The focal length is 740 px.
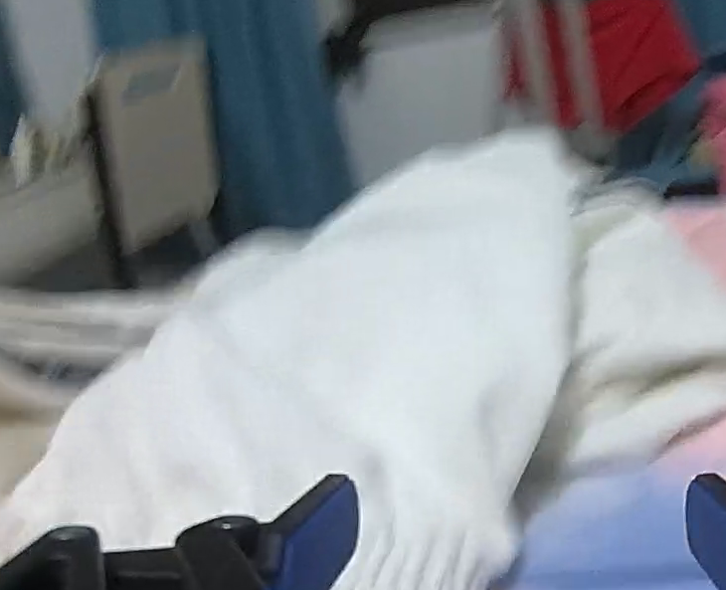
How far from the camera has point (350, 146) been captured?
206.2 cm

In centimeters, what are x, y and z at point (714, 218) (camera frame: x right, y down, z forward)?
(30.2, -7.0, 59.0)

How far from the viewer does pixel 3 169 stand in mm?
1819

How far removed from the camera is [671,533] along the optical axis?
30.8cm

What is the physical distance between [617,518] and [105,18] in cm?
226.8

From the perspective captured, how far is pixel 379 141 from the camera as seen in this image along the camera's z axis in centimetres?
201.9

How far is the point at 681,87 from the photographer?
4.628 feet

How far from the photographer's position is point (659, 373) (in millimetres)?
376

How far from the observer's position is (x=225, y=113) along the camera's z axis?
2.056m

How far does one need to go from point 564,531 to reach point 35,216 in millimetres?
1460

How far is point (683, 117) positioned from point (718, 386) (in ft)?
4.002

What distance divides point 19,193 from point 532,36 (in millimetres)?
1086

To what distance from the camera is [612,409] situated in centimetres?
37.1

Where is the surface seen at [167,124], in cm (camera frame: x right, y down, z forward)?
(-43.0, -36.1, 153.2)

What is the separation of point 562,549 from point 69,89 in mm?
2176

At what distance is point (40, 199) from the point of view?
1.521m

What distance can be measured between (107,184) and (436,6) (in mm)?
995

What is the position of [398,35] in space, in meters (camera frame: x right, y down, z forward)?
(0.073, -0.688, 1.890)
